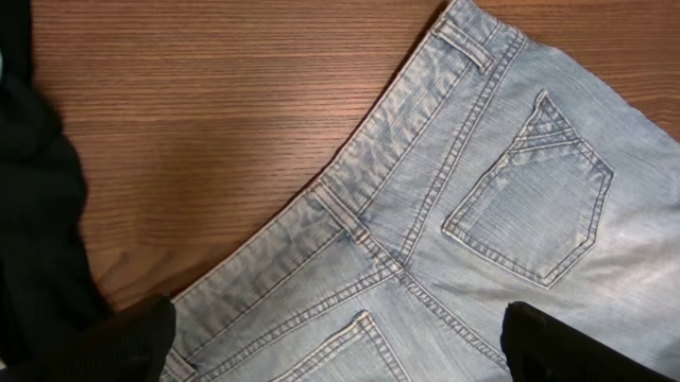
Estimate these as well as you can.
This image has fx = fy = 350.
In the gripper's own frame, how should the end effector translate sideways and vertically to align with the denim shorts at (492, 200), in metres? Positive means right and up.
[0.125, -0.059]
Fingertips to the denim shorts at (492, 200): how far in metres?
0.229
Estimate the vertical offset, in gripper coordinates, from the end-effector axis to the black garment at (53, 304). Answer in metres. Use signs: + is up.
-0.091
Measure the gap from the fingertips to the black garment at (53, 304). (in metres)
0.229
